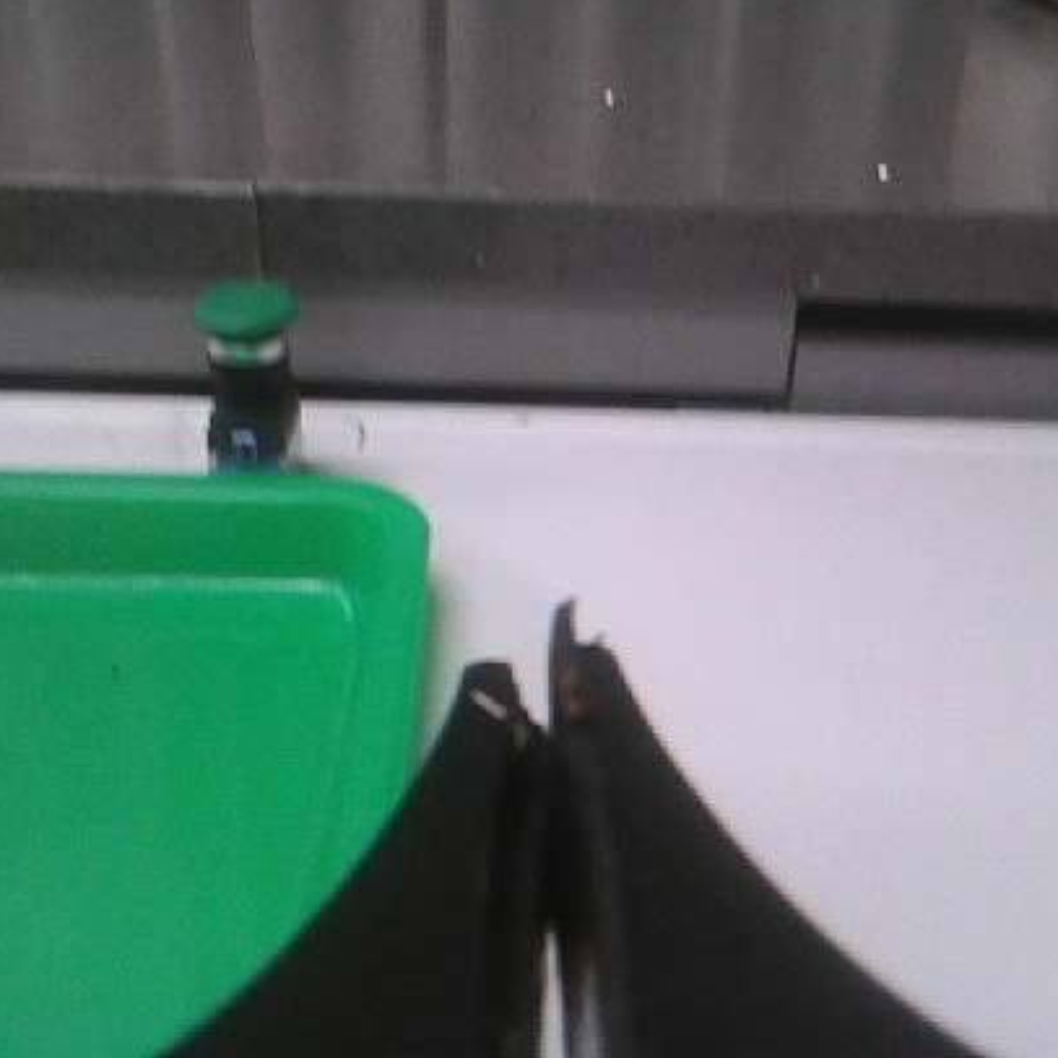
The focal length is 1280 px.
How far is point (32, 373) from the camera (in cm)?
56.5
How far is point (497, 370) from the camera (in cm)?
56.4
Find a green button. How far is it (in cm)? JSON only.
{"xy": [235, 310], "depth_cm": 45.5}
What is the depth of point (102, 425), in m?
0.535
